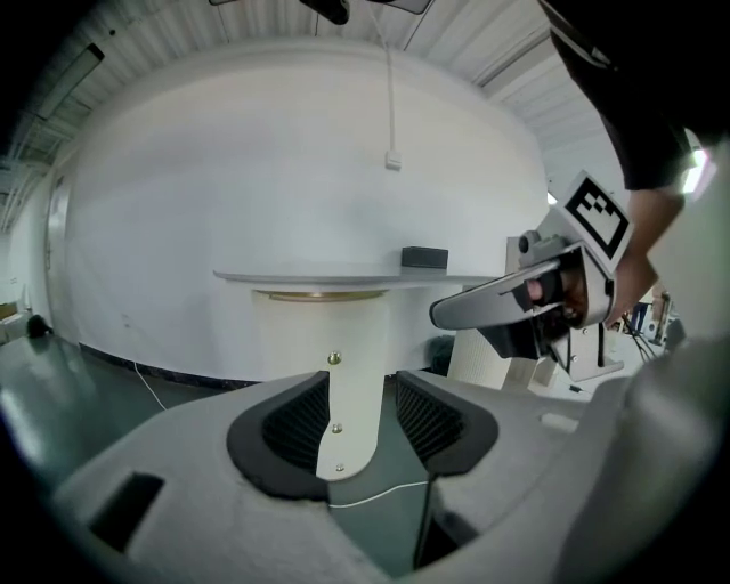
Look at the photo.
What depth does the camera see pixel (219,186) at?
Answer:
23.9 in
Which is nearer to us in this shot, pixel (347,406) or pixel (449,185)?
Answer:
pixel (347,406)
camera to pixel (303,347) distance pls
Answer:
12.6 in
What is the depth value of pixel (327,323)?
Answer:
12.6 in
